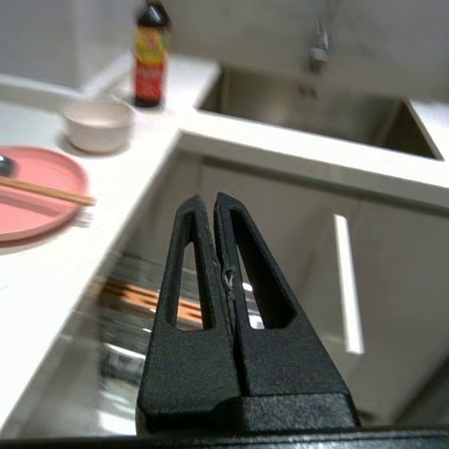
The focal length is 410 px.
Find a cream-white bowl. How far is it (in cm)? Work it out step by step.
Position in the image: (106, 114)
Endpoints: (66, 125), (132, 125)
Span in the image = 132 - 66 = 66 px
Actual span ≈ 10.2 cm
Distance = focal length · actual span / span in the image = 410 · 10.2 / 66 = 63.4 cm
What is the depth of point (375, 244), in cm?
79.7
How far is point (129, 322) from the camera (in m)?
0.805
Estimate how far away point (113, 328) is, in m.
0.814
